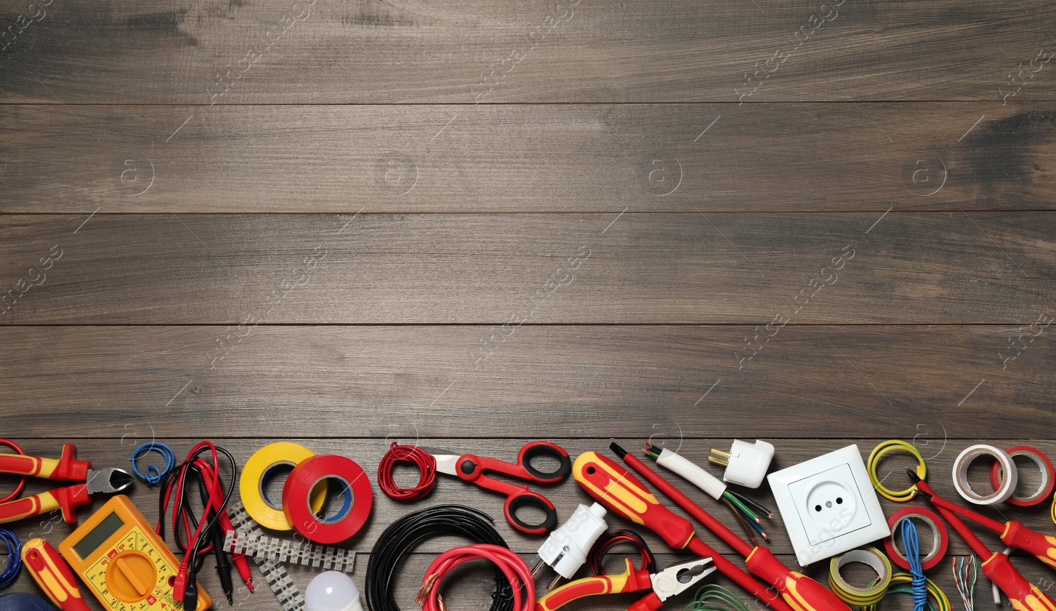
required jaw opening for the yellow insulating tape roll located at (259, 482):
75 mm
the red insulating tape roll located at (304, 489) physical width:
77 mm
real length of the red and yellow screwdriver handle located at (629, 498):
118 mm
the red and yellow screwdriver handle located at (629, 498) - width:
32 mm
the red insulating tape roll located at (304, 489) camera range:
683 mm
